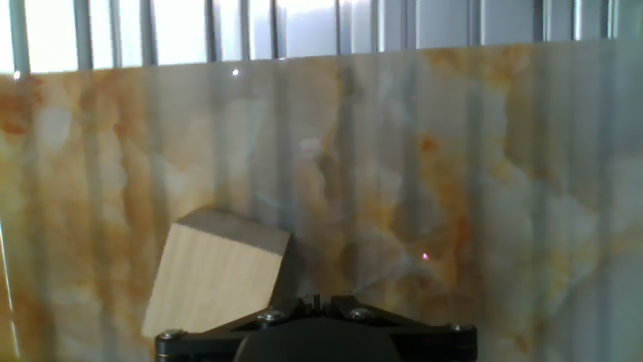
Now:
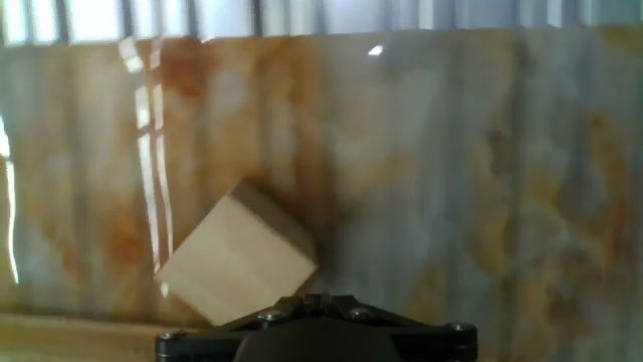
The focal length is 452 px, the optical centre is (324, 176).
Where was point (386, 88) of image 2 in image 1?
[212, 115]
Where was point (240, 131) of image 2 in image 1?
[69, 166]
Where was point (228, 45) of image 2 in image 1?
[54, 80]
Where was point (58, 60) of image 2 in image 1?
out of view
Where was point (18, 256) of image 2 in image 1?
out of view
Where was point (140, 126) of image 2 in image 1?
out of view
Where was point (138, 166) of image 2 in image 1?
out of view
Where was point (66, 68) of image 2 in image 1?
out of view
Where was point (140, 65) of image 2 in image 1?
out of view
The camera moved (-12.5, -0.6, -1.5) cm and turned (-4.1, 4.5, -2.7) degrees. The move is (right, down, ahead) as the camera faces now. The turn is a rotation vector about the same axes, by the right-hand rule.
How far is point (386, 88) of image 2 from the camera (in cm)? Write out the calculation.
Match in image 1: (212, 115)
Lens distortion: small
Without the rotation = (212, 115) rotated by (4.1, -4.5, 2.7) degrees = (176, 74)
Parallax in x = 176 - 386 = -210 px
Pixels from centre = 176 - 324 = -148 px
Depth = (focal length × move right - pixels from centre × move ahead) / parallax = (452 × (-12.5) - (-148) × (-1.5)) / (-210) = (-5650 - 222) / (-210) = -5872 / (-210) = 28.0 cm
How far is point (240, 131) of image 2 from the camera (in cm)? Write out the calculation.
Match in image 1: (69, 166)
Lens distortion: small
Without the rotation = (69, 166) rotated by (4.1, -4.5, 2.7) degrees = (20, 119)
Parallax in x = 20 - 240 = -220 px
Pixels from centre = 20 - 324 = -304 px
Depth = (focal length × move right - pixels from centre × move ahead) / parallax = (452 × (-12.5) - (-304) × (-1.5)) / (-220) = (-5650 - 456) / (-220) = -6106 / (-220) = 27.8 cm
